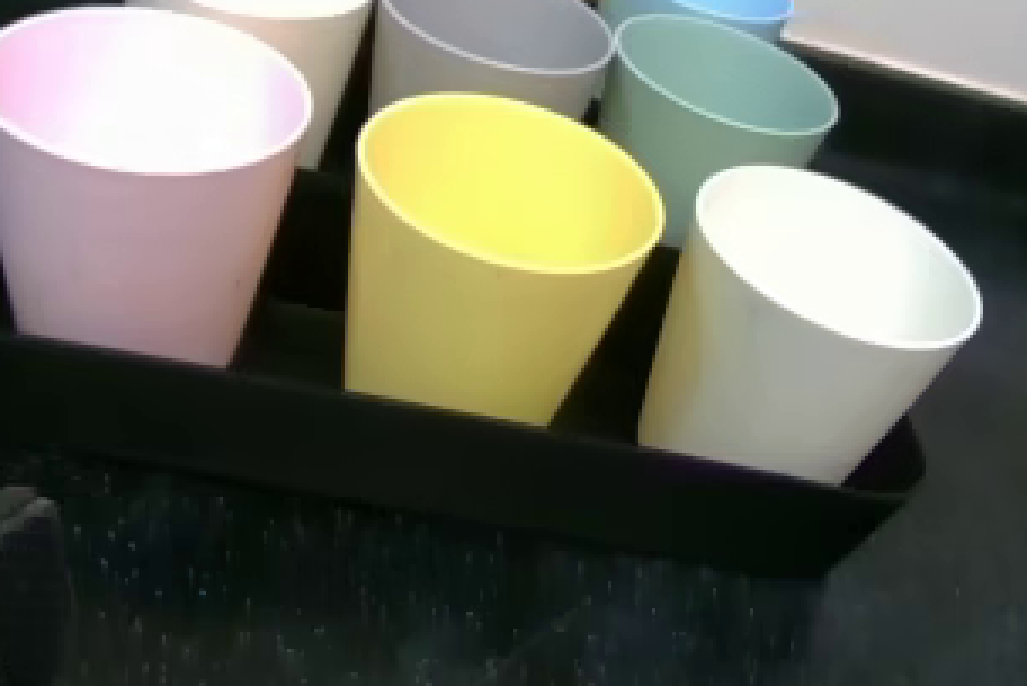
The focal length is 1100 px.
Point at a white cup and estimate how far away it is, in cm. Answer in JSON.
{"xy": [846, 339], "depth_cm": 27.2}
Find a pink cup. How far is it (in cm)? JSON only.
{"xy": [140, 109], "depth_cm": 30.5}
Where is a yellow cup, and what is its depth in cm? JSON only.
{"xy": [508, 207], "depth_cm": 32.9}
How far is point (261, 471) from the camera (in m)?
0.299
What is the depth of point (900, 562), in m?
0.354
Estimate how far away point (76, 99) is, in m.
0.293
